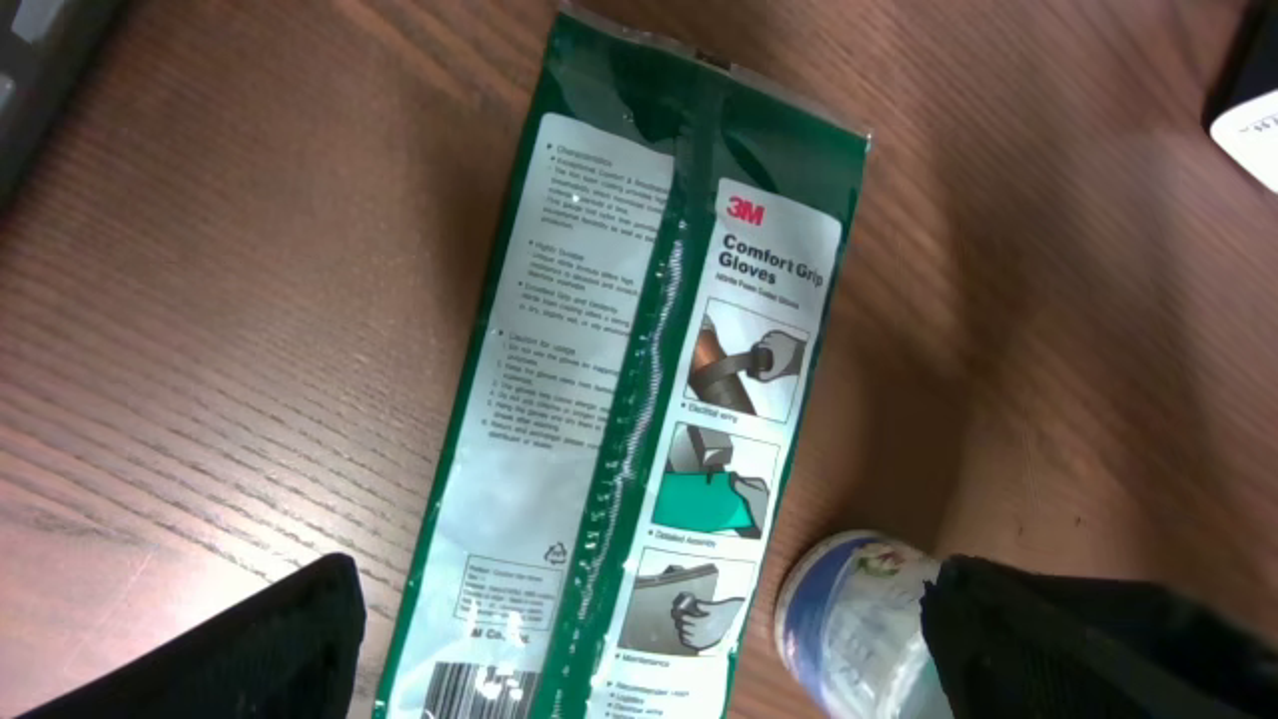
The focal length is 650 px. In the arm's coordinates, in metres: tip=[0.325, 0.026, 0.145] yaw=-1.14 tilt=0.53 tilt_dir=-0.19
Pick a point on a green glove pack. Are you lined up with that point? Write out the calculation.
Green glove pack: pixel (685, 178)
Spot straight below the gripper: (511, 442)
Offset right in the picture ≈ 0.063 m
Offset up in the picture ≈ 0.096 m
Picture right, in the arm's axes = (cos(yaw), sin(yaw)) = (cos(-1.14), sin(-1.14)) = (0.418, -0.909)
Picture up, in the arm's axes = (-sin(yaw), cos(yaw)) = (0.909, 0.418)
Move = offset right × picture right + offset up × picture up = 0.063 × (0.418, -0.909) + 0.096 × (0.909, 0.418) = (0.114, -0.017) m
New position = tip + move = (0.325, 0.026) + (0.114, -0.017) = (0.439, 0.009) m
Length of the move = √(0.114² + (-0.017)²) = 0.115 m
Lined up (within 0.02 m)? 0.115 ≥ 0.02, so no
